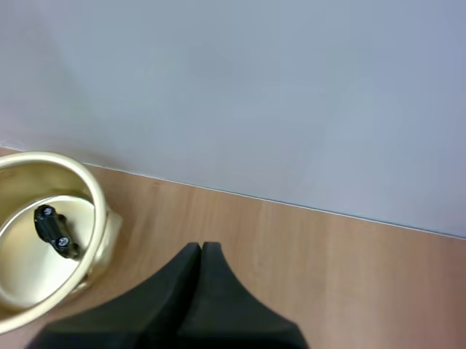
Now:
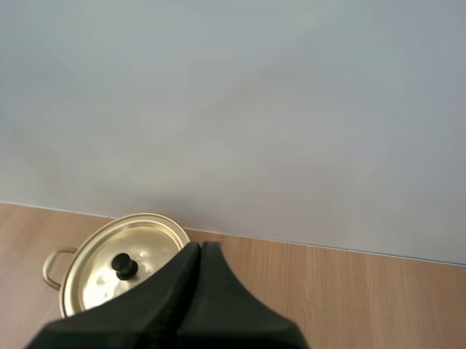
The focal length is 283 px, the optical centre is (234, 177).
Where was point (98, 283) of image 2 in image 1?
out of view
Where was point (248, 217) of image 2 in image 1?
[187, 160]
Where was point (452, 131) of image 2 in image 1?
out of view
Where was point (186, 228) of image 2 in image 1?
[109, 168]
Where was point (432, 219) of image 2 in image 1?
[425, 183]
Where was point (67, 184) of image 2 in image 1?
out of view
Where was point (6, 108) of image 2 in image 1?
out of view
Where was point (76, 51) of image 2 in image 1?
out of view
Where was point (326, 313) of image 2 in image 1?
[275, 282]
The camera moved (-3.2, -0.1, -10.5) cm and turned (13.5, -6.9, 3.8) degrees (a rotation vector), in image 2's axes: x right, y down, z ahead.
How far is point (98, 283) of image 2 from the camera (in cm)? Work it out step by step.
Match in image 1: out of view, so can't triangulate
Depth by eye ≈ 36.8 cm
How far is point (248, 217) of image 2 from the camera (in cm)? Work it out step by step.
Match in image 1: (187, 160)
Lens distortion: small
With the camera's turn undone = (187, 160) rotated by (-13.5, 6.9, -3.8) degrees = (222, 229)
Parallax in x = 222 − 248 = -26 px
Pixels from centre = 222 − 234 = -12 px
Depth = (focal length × move right − pixels from centre × move ahead) / parallax = (283 × (-3.2) − (-12) × (-10.5)) / (-26) = (-905.6 − 126) / (-26) = -1031.6 / (-26) = 39.7 cm
